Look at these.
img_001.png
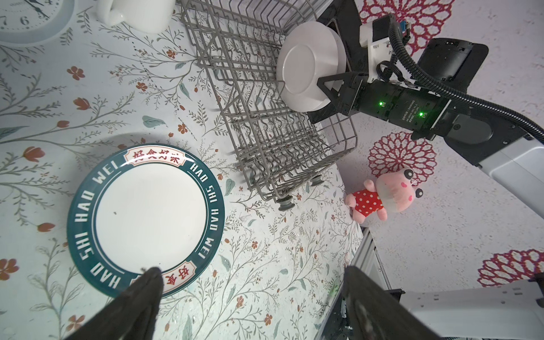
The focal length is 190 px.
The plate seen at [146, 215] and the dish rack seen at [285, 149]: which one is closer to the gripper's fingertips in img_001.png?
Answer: plate
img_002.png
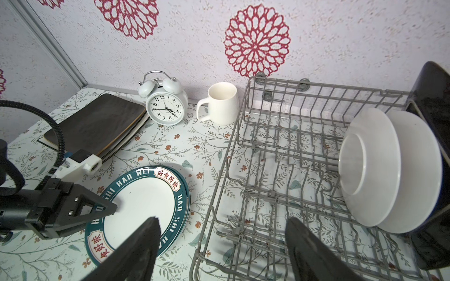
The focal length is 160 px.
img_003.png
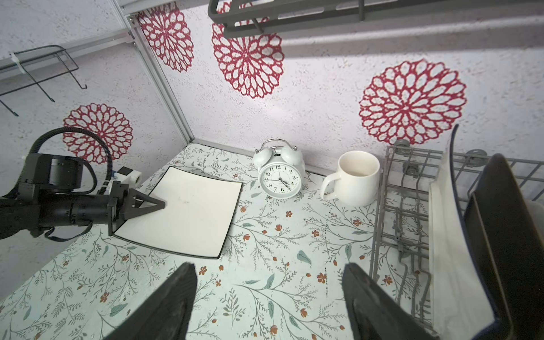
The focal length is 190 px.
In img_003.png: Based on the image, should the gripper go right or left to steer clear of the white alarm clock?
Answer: left
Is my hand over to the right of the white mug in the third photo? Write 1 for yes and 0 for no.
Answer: 0
